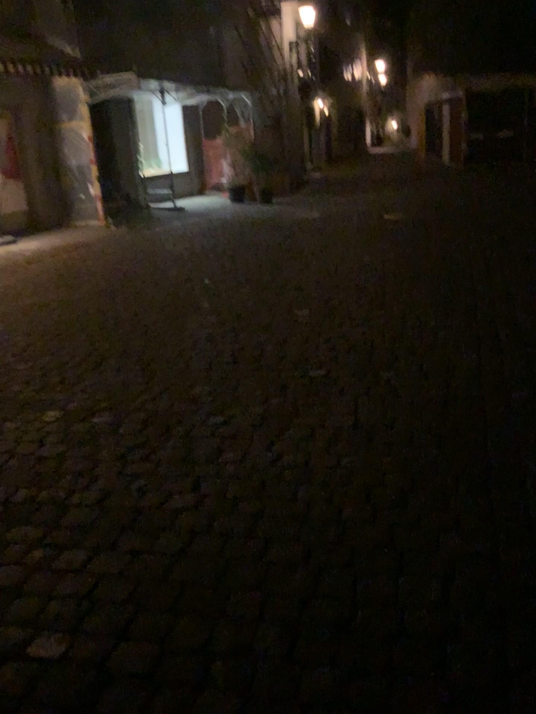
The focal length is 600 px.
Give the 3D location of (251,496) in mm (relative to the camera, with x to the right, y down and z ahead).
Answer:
(-63, 597, 2422)

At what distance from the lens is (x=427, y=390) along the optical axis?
3.12m

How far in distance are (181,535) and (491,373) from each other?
1.90 metres

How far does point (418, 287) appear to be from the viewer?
4941mm

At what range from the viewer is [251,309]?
4910mm

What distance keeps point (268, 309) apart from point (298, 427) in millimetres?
2059

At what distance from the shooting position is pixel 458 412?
2854 mm

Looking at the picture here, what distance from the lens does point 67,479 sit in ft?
8.91

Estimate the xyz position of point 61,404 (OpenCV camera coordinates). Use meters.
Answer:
(-1.21, 0.33, 3.52)

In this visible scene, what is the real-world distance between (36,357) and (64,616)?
111 inches

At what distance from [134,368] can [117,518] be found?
1675mm

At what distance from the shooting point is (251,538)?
2.17m

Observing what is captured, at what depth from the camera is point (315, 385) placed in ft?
11.0

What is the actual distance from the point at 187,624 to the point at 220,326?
2.94 meters

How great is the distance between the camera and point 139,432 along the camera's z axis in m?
3.06

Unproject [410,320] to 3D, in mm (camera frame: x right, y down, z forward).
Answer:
(1001, -198, 4164)

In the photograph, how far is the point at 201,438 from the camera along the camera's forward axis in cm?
293
